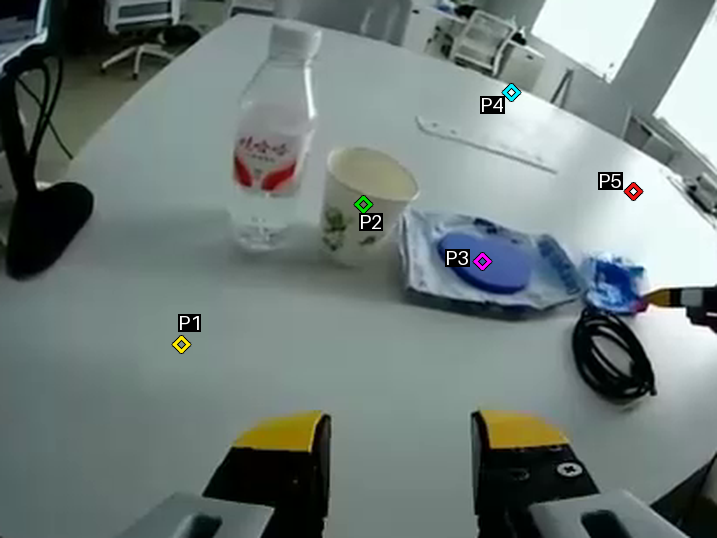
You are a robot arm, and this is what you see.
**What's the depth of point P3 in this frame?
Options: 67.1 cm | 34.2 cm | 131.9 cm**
34.2 cm

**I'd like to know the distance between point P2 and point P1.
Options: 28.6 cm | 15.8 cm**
15.8 cm

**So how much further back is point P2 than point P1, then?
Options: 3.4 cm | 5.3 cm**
3.4 cm

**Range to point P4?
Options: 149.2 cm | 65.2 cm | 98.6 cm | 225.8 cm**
98.6 cm

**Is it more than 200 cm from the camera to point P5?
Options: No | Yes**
No

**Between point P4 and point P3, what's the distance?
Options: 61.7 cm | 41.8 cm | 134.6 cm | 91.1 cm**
91.1 cm

